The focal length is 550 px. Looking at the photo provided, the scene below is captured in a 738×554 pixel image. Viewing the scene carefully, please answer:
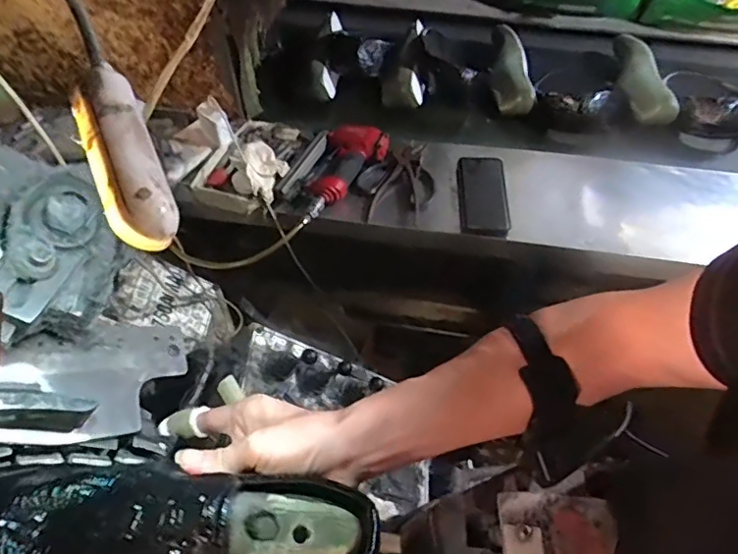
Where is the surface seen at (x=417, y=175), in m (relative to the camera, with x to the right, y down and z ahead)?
(0.089, -0.187, 1.015)

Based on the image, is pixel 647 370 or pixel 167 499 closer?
pixel 167 499

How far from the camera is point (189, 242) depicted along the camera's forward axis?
5.023 ft

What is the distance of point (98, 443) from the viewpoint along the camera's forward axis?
42.0 centimetres

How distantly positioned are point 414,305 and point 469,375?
1122 mm

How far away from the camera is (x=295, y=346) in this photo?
0.855 meters

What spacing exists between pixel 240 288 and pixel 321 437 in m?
1.314

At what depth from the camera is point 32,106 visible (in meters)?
1.114

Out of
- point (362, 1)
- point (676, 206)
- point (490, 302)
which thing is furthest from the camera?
point (490, 302)

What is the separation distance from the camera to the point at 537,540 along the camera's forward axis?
1.441ft

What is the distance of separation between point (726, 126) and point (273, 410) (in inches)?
40.90

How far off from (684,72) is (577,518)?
3.471ft

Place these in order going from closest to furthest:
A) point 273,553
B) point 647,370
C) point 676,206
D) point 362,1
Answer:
point 273,553
point 647,370
point 676,206
point 362,1

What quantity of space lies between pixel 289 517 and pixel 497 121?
975mm

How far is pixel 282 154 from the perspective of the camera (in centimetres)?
108.3

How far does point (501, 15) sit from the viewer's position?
1.332m

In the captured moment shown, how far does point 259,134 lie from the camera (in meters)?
1.076

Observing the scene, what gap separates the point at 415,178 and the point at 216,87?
41.5cm

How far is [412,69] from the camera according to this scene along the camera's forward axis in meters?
1.162

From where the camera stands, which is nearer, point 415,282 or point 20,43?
point 20,43

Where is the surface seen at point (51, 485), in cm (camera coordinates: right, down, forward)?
(-20.6, 13.5, 35.7)

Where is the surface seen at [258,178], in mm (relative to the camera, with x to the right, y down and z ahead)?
(-195, -174, 973)

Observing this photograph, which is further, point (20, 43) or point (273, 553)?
point (20, 43)
